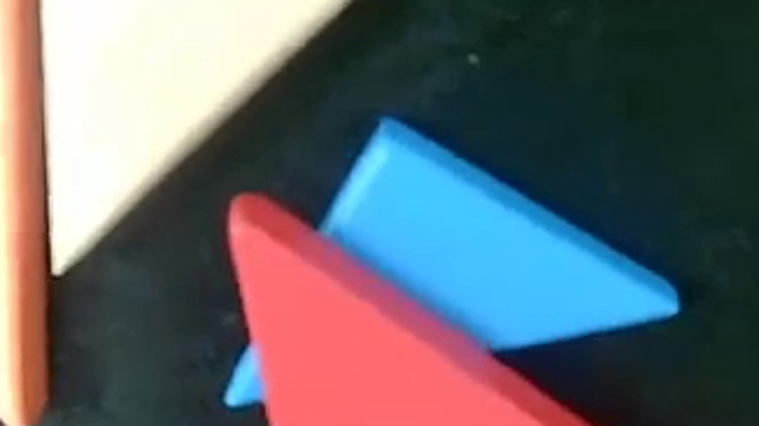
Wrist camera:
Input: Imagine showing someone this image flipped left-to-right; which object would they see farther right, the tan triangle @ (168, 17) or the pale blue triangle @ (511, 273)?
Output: The tan triangle.
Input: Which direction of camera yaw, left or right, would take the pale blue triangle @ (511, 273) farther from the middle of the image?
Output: Left.
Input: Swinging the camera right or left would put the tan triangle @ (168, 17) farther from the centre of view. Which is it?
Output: Right.
